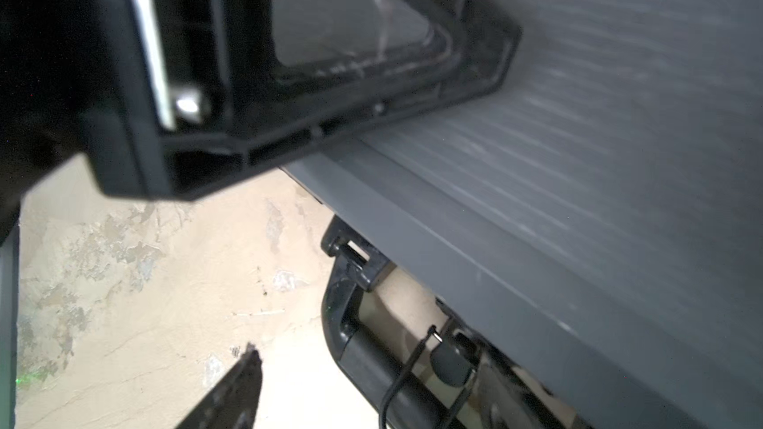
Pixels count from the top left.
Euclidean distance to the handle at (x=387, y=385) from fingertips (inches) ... 2
